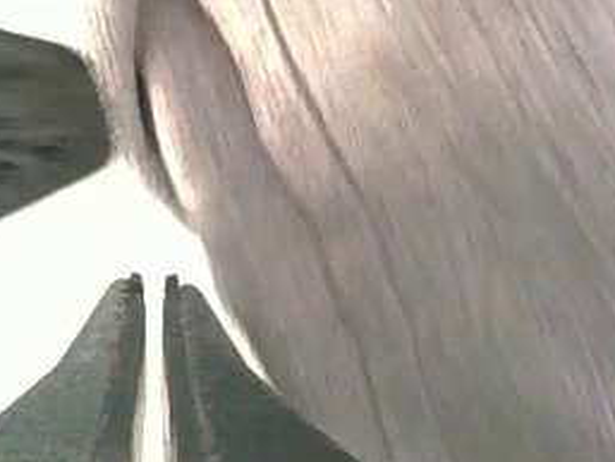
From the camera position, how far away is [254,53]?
130 millimetres

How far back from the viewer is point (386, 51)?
0.117 metres

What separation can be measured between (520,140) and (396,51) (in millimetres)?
17

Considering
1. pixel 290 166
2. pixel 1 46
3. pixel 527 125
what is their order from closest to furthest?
1. pixel 1 46
2. pixel 527 125
3. pixel 290 166

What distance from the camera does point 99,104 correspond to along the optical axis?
0.094 meters

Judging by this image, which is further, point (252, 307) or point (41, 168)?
point (252, 307)

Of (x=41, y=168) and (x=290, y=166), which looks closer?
(x=41, y=168)

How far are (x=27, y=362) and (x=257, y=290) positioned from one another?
0.420ft

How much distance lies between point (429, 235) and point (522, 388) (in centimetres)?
2.0

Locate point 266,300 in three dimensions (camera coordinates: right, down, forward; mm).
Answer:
(-6, 9, 142)

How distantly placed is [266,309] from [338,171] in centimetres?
2.5

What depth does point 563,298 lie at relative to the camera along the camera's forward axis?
0.377 feet

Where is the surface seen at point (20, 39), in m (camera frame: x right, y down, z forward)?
(-0.026, -0.017, 0.088)

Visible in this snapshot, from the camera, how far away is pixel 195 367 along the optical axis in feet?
0.348

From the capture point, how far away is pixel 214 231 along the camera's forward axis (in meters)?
0.142

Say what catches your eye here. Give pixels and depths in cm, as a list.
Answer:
- napkin [506,140]: 11.2 cm

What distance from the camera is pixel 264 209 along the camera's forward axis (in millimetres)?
138

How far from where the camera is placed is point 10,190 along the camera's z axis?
9.5cm
